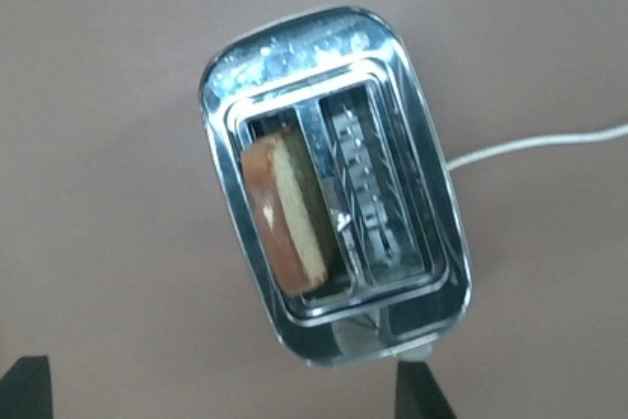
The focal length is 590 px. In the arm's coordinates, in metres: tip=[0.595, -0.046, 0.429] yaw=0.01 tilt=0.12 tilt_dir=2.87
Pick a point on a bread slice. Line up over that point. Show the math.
Bread slice: at (283, 189)
Going straight down, the gripper lands at: (286, 228)
Gap right in the image: about -0.003 m
Gap up in the image: about 0.023 m
Image right, in the arm's axes = (cos(yaw), sin(yaw)) = (cos(0.01), sin(0.01)) = (1.000, 0.010)
Image up, in the arm's axes = (-sin(yaw), cos(yaw)) = (-0.010, 1.000)
Move = gap right * image right + gap up * image up = -0.003 * (1.000, 0.010) + 0.023 * (-0.010, 1.000) = (-0.003, 0.023) m
Goal = tip + move = (0.595, -0.046) + (-0.003, 0.023) = (0.592, -0.023) m
Distance to move = sqrt((-0.003)^2 + 0.023^2) = 0.023 m
Lined up already (within 0.02 m)? 0.023 >= 0.02, so no
